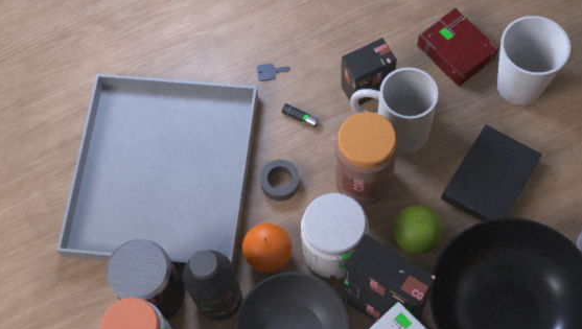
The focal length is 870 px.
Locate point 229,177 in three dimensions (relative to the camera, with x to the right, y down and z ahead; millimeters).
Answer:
(-81, 16, 1134)

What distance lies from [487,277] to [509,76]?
257mm

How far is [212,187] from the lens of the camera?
1.129m

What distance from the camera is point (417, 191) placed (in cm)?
111.7

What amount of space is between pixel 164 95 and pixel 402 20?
35.0 cm

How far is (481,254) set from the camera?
41.62 inches

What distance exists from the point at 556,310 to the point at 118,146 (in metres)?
0.599

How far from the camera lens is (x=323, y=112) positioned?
3.841 ft

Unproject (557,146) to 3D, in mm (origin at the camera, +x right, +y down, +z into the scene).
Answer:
(350, -23, 1134)

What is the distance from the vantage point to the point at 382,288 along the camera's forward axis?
0.914 m

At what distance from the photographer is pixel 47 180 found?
3.765 ft

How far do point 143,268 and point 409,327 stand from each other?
307mm

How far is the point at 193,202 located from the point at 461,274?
1.155ft

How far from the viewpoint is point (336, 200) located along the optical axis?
39.77 inches

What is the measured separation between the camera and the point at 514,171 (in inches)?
43.26

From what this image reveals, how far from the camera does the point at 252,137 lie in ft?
3.800

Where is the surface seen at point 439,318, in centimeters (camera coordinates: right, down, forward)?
(17.5, 18.1, 101.0)
